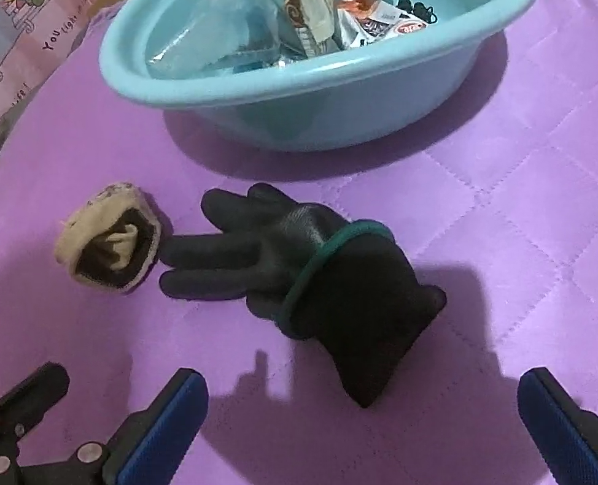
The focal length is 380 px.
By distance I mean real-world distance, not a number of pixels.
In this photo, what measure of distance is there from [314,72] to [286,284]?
86 millimetres

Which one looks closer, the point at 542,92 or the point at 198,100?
the point at 198,100

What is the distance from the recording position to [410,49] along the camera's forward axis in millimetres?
115

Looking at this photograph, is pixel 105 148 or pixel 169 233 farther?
pixel 105 148

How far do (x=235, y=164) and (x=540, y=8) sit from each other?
28.9 cm

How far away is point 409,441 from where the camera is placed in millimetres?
147

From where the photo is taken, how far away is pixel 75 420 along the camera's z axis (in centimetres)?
20.0

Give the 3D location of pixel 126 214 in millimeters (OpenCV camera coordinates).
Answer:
(-100, -17, 200)

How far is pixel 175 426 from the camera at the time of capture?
0.292ft

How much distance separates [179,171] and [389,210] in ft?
0.481

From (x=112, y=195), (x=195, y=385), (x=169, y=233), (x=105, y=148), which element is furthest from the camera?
(x=105, y=148)

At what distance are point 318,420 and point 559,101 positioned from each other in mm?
241

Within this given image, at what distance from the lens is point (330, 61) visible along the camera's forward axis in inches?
4.73

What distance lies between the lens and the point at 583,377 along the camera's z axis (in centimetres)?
12.9

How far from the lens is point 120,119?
30.1 cm

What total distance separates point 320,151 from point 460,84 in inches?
3.73

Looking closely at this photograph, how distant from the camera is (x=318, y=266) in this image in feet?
0.482

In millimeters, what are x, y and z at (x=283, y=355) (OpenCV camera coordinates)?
(-8, 55, 181)

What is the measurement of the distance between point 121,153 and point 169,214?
0.303 feet

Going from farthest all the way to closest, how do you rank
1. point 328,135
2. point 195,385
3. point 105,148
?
1. point 105,148
2. point 328,135
3. point 195,385

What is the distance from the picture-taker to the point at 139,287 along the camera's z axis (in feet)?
0.731

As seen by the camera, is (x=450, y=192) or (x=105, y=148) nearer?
(x=450, y=192)

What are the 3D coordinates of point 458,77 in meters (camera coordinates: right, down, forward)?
(0.083, -0.092, 0.179)
